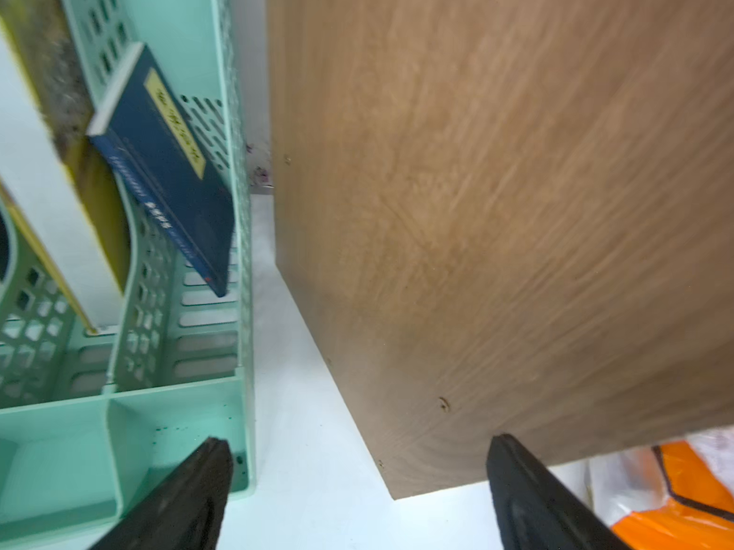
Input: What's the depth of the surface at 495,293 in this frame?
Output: 4.4 inches
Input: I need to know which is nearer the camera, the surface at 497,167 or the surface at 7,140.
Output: The surface at 497,167
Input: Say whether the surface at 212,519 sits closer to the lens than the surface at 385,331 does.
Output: Yep
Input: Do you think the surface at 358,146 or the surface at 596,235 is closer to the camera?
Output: The surface at 596,235
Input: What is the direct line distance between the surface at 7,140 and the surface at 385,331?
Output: 8.4 inches
